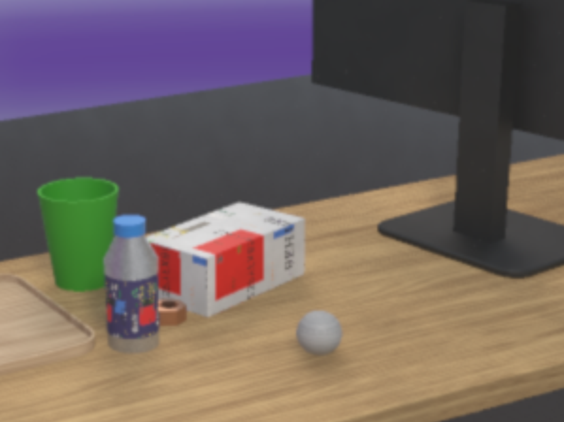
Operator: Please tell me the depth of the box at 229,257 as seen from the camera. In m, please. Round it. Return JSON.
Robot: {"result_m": 1.3}
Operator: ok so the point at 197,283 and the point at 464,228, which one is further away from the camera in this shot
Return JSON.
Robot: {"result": "point at 464,228"}
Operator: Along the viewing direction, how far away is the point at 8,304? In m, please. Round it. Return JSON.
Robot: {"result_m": 1.4}
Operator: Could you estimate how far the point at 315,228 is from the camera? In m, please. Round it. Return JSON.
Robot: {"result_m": 1.6}
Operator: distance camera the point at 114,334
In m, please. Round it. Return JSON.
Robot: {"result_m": 1.3}
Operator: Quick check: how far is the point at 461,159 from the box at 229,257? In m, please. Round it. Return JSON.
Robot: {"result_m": 0.3}
